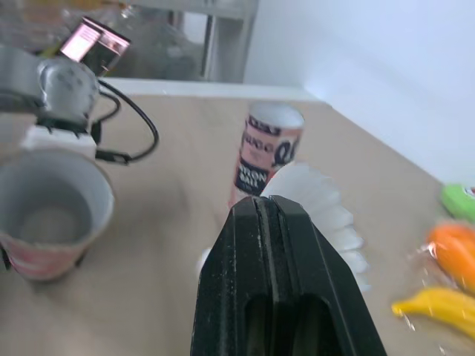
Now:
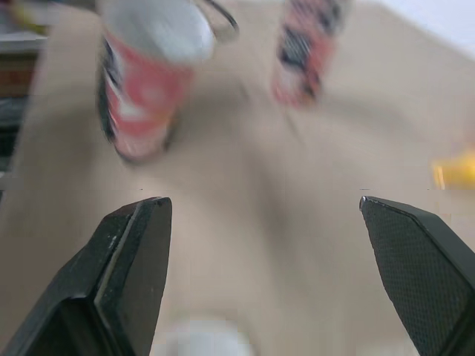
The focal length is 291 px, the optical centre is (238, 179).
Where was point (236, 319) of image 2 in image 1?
out of view
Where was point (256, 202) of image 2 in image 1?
out of view
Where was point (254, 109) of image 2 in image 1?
[206, 229]
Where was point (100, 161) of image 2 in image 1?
[13, 322]
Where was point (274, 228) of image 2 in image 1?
out of view
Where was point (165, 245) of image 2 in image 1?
on the gripper
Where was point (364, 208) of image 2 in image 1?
on the gripper
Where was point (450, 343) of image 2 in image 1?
on the gripper
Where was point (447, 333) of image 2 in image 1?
on the gripper
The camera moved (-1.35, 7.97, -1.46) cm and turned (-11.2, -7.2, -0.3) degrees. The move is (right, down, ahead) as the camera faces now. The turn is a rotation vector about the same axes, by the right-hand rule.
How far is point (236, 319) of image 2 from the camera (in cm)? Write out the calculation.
In image 1: out of view, so can't triangulate
Estimated depth ≈ 19.1 cm
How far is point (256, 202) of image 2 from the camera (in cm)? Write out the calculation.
In image 1: out of view, so can't triangulate
Estimated depth ≈ 26.3 cm
